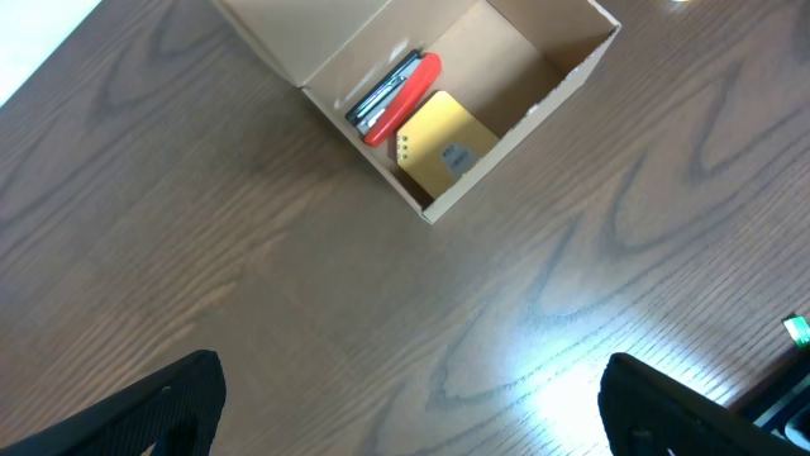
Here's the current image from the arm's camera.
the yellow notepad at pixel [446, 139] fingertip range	30.8 cm
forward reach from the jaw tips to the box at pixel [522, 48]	35.4 cm
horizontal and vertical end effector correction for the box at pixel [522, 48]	10.8 cm right and 5.4 cm up
